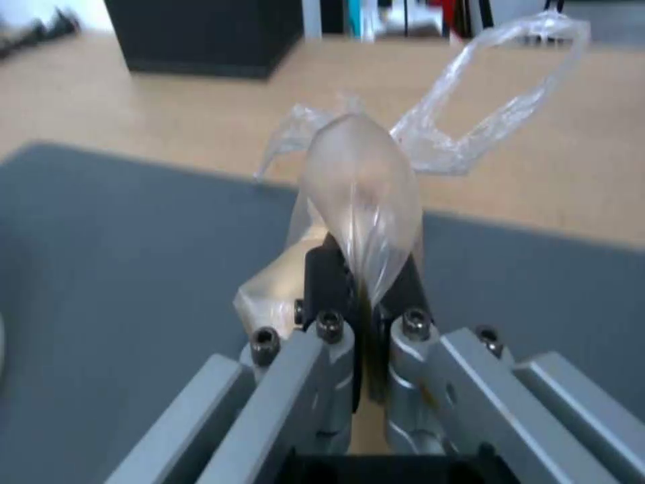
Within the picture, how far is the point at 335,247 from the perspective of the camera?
12.7 cm

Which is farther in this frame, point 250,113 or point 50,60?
point 50,60

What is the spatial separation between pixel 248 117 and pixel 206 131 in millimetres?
38

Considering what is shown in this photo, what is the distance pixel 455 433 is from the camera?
80mm

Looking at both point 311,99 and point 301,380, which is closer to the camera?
point 301,380

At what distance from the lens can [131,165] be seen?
266 mm

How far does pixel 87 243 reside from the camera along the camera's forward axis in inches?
8.47

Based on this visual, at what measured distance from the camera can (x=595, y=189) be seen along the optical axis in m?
0.201

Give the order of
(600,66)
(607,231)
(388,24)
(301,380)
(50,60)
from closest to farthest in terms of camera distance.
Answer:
1. (301,380)
2. (607,231)
3. (600,66)
4. (50,60)
5. (388,24)

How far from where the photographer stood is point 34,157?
289mm

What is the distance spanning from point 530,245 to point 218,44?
330mm

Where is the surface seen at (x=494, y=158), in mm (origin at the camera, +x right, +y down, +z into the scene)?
(121, -43, 230)

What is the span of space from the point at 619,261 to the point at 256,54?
32.8cm

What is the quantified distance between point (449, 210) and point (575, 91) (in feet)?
0.574

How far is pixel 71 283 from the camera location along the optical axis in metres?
0.195

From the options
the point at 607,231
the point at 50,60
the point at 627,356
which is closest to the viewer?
the point at 627,356

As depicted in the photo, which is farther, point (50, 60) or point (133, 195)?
point (50, 60)

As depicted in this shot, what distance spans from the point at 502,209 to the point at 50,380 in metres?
0.255

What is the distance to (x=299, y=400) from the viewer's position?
0.071m

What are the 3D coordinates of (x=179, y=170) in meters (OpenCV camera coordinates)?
(-0.114, -0.041, 0.257)

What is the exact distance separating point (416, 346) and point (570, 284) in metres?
0.120

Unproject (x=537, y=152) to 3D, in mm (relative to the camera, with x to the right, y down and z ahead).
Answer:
(152, -46, 230)

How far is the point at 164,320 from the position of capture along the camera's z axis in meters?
0.174
